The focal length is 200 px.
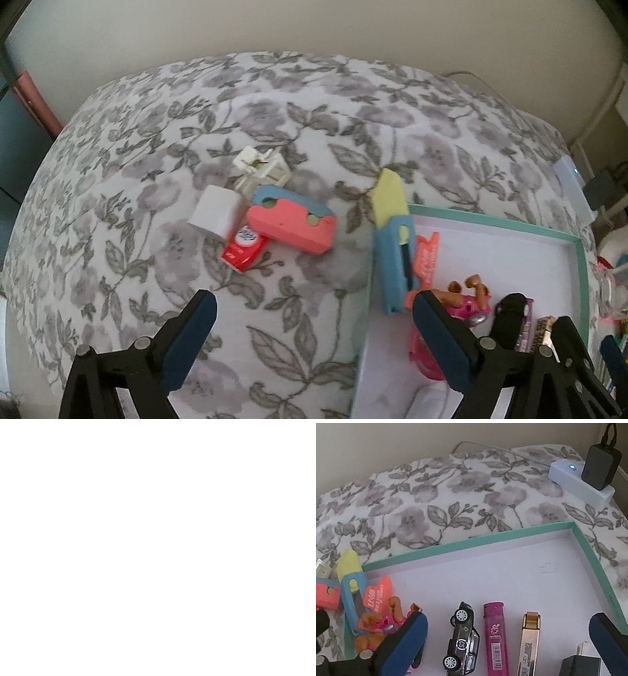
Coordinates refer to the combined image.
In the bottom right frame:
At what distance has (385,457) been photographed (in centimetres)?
43.0

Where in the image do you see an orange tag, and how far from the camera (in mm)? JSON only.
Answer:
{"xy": [374, 596], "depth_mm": 201}

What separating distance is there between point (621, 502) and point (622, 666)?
411 mm

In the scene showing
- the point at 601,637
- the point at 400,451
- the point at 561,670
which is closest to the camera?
the point at 601,637

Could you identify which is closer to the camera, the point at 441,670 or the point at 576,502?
the point at 441,670

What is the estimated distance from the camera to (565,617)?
0.584 ft

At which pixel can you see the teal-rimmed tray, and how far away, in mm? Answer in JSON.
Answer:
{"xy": [472, 540], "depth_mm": 222}

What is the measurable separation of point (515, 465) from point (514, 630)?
30.2cm

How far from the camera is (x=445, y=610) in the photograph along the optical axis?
0.674ft

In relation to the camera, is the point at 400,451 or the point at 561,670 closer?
the point at 561,670

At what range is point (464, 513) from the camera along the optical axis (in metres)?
0.289

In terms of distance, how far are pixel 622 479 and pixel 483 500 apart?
0.308 meters

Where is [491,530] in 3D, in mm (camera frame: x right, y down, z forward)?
(25, -25, 263)

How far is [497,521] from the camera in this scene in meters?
0.272

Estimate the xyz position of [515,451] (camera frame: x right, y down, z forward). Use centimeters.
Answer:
(8.7, -21.6, 38.4)

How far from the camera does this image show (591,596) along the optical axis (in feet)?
0.607

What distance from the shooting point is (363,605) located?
19.2 centimetres

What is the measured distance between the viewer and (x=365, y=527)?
0.310 m

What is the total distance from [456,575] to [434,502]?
0.146 metres
